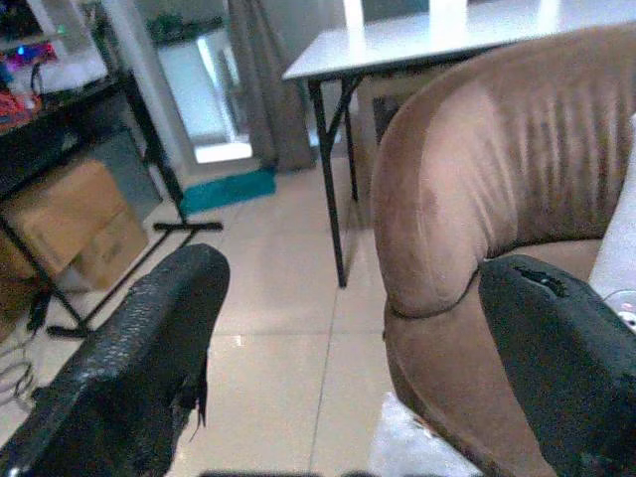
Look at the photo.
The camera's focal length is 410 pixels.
> What's the z-distance of the spot at pixel (594, 384) from the camera? Roughly is fine. Use a full sentence.
Seen from the camera, the spot at pixel (594, 384) lies at a depth of 63 millimeters.
> What's the depth of the spot at pixel (538, 161) in this frame? Roughly is fine. Use a full sentence.
By my estimate, the spot at pixel (538, 161) is 725 millimeters from the camera.
> the depth at the spot at pixel (134, 342)? Roughly is fine. Use a full sentence.
From the lens, the spot at pixel (134, 342) is about 63 millimeters away.
